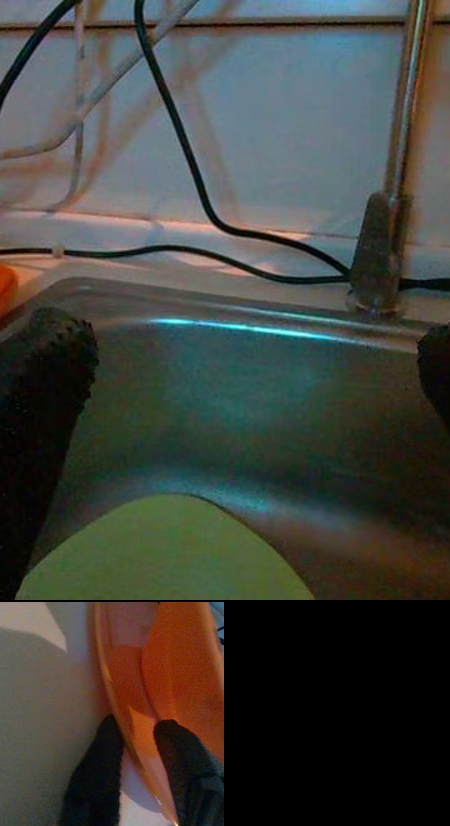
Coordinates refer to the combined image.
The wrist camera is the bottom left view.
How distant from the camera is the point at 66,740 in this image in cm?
8.5

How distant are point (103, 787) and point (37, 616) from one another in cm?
8.2

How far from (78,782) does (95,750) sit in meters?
0.01

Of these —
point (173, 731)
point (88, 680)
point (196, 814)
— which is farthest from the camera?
point (88, 680)

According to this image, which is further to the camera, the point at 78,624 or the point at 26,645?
the point at 78,624

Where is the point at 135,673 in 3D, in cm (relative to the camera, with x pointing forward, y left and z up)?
(13.4, -1.7, 2.8)

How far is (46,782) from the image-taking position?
0.07 metres

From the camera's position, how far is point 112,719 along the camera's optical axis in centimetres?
9.1

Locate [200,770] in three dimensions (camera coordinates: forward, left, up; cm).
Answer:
(6.2, -2.9, -1.9)

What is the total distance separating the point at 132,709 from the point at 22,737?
6.5cm

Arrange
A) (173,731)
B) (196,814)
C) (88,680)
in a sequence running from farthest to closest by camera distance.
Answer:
(88,680) → (173,731) → (196,814)

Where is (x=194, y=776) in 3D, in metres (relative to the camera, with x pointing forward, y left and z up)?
(0.062, -0.027, -0.021)

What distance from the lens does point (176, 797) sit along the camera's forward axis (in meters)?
0.07

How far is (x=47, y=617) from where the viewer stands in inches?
3.78

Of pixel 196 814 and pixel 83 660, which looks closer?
pixel 196 814

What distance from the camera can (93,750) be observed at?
0.239 ft

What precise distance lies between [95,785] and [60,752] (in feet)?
0.09

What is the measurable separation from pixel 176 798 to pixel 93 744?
0.04 meters

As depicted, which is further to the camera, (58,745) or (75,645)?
(75,645)

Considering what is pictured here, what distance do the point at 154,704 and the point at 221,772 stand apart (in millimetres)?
77

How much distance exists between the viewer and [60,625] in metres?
0.10

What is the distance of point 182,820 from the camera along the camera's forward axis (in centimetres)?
6.4

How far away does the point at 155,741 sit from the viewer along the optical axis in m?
0.09
